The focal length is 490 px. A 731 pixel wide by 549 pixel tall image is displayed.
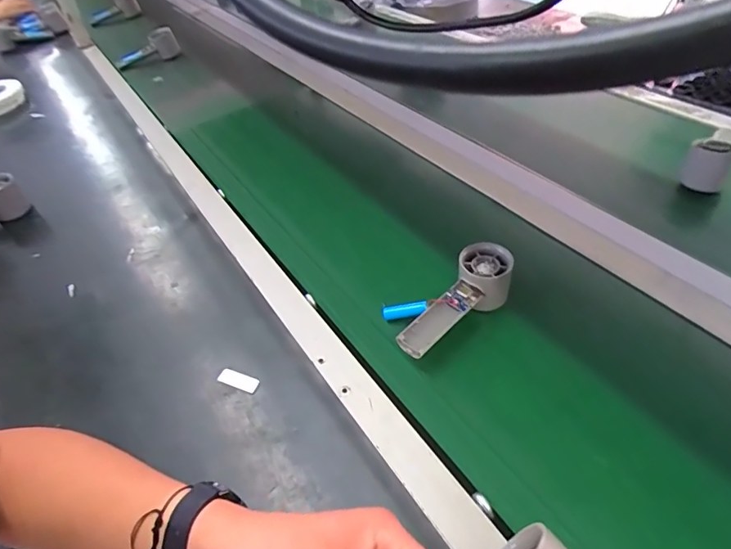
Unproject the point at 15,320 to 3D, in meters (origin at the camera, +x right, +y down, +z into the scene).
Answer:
(-0.447, 0.059, 0.622)

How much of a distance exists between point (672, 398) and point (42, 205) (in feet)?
4.078

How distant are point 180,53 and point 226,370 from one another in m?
0.891

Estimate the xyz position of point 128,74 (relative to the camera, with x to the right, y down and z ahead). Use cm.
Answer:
(-53.0, -44.7, 109.1)

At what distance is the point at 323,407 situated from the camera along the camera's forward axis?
47.3cm

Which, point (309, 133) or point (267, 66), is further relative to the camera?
point (267, 66)

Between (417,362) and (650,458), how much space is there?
0.741ft

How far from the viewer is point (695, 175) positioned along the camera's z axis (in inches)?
25.38

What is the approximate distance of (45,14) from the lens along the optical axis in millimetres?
1277

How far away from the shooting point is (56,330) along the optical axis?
583mm

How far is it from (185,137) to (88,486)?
672 mm

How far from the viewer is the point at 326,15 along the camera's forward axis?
152.2cm

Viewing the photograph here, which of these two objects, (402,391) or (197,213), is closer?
(402,391)

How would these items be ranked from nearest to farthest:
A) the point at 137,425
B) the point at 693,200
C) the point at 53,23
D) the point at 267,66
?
the point at 137,425 < the point at 693,200 < the point at 267,66 < the point at 53,23

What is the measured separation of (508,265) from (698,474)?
25.0 cm

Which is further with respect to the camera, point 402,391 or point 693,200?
point 693,200

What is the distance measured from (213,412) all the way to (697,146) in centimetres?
67.6

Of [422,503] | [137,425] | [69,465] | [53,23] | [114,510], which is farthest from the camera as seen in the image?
[53,23]

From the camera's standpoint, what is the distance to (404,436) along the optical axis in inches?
17.43

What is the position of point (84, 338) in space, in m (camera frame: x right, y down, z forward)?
(-0.326, 0.074, 0.566)

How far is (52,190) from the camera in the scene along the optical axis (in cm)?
108.0

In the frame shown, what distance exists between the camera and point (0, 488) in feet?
1.124

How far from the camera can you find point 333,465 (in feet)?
1.408
